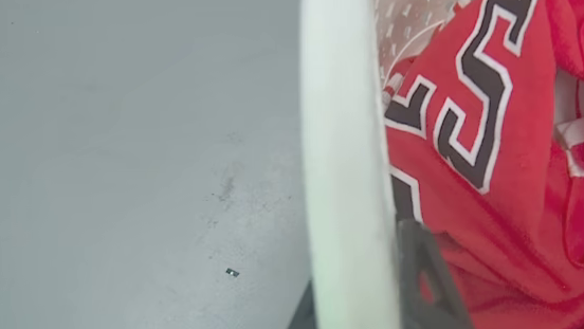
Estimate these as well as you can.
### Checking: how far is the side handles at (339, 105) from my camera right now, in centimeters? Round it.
8 centimeters

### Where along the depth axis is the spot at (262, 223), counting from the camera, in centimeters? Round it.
25 centimeters

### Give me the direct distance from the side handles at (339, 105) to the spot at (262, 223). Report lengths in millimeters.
175 millimeters

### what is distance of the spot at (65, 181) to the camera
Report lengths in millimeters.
257 millimeters

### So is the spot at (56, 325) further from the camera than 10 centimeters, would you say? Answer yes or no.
yes

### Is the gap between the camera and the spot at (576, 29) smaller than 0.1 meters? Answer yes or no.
no

